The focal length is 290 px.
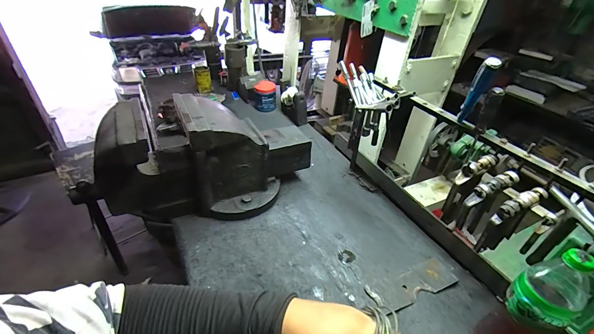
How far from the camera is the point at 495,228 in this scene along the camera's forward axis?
1.500 ft

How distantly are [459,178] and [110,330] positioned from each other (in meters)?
0.551

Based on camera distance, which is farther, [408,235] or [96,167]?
[408,235]

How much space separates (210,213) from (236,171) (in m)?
0.136

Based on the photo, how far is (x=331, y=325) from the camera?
0.916 feet

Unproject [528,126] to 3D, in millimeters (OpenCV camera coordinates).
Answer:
(1757, -305, 2183)

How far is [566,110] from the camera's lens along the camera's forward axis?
1.935m

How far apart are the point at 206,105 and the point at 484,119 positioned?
0.602m

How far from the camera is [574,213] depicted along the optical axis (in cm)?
40.9

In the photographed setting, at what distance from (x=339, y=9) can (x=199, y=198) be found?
2.703 feet

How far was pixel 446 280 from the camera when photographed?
640 millimetres

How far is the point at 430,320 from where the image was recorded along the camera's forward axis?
0.575 metres

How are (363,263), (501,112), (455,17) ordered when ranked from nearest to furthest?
(363,263) → (455,17) → (501,112)

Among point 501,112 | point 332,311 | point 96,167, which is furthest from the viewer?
point 501,112

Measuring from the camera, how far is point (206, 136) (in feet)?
1.962

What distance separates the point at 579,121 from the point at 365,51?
1.724 m

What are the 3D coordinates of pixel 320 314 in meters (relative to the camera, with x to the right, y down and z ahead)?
(0.024, 0.151, 0.294)

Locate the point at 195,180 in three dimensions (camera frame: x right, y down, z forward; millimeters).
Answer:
(-239, 32, 677)

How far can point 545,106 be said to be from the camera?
2057mm

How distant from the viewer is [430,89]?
1.049m

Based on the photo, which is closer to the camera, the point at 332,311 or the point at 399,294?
the point at 332,311

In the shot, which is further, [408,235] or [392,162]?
[392,162]

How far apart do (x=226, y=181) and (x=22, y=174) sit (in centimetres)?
225.5
